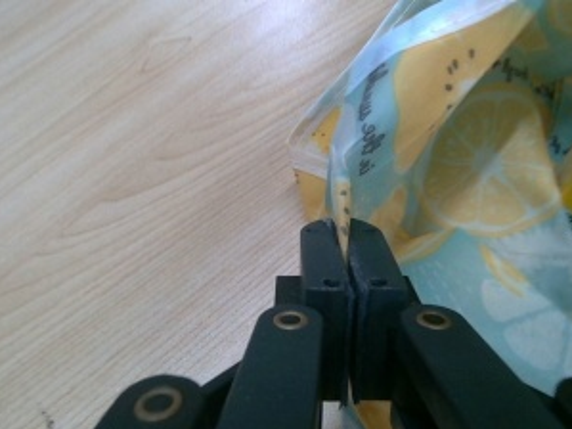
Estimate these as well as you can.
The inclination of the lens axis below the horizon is 63°.
